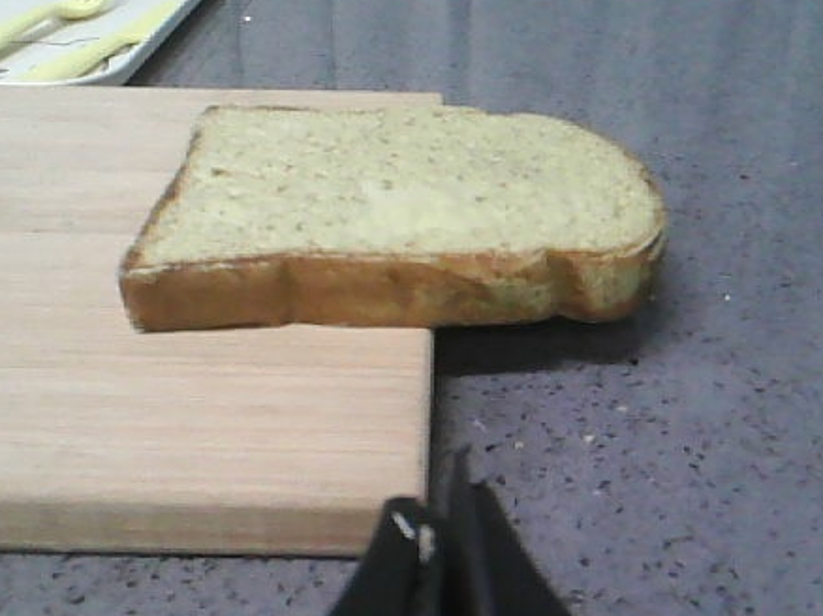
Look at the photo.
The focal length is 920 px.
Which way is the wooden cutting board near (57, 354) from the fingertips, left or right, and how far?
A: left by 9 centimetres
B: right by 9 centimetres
A
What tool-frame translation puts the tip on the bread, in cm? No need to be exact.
left by 1 centimetre / up by 1 centimetre / forward by 15 centimetres
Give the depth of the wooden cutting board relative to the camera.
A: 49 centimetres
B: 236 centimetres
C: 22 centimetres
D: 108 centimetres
C
